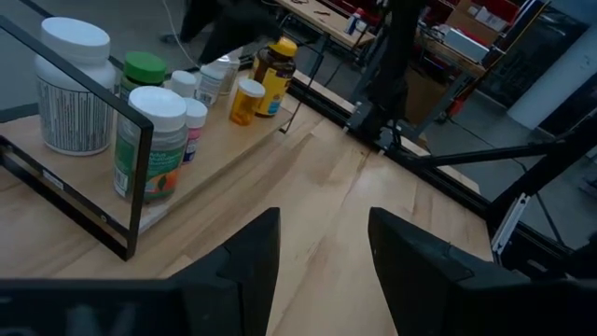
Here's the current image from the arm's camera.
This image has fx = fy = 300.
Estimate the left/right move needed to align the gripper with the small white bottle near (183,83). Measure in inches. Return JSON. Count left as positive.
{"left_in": 6.9}
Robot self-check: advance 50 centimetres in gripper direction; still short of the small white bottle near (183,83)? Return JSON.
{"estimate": false}
